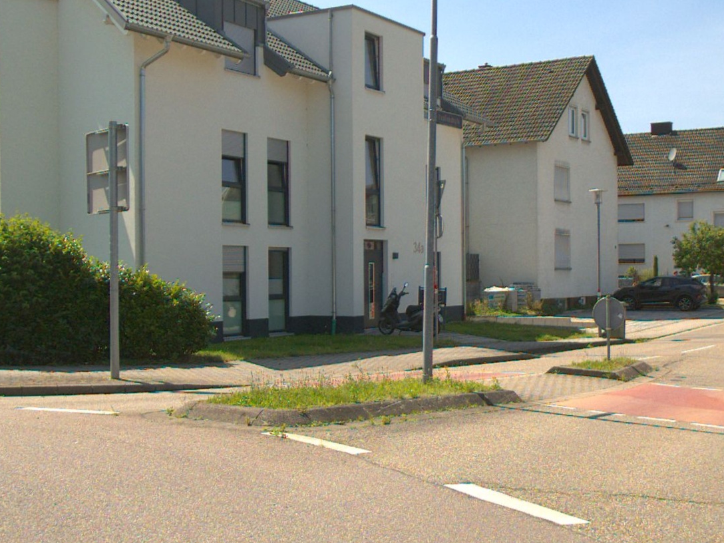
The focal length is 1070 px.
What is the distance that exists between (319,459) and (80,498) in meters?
2.41

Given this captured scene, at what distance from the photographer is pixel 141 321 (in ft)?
66.4

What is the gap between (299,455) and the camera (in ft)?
30.4

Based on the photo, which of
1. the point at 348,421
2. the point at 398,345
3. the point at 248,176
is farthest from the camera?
the point at 248,176

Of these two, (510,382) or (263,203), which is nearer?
(510,382)

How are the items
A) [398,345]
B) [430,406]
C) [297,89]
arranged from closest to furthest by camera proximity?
1. [430,406]
2. [398,345]
3. [297,89]

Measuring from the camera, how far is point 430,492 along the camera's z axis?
7.93m

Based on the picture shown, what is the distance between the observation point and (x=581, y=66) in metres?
48.0

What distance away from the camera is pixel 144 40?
2426 cm

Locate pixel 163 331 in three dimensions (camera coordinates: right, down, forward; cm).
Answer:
(-378, 109, 2053)

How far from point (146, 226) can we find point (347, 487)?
1748 cm

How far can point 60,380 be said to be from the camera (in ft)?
54.5

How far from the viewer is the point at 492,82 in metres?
49.8

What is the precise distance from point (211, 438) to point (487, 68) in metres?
43.0

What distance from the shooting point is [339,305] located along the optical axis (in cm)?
2971

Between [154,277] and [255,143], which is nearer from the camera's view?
[154,277]

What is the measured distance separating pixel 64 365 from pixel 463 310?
832 inches

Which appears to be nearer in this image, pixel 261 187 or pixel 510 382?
pixel 510 382

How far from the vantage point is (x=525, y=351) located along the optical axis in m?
25.3

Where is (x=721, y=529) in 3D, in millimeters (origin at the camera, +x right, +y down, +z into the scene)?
(2332, 1597, 6926)

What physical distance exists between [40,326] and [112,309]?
129cm

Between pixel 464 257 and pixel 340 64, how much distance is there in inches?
427

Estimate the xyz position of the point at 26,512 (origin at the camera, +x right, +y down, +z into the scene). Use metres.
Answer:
(-2.12, 1.45, 6.83)
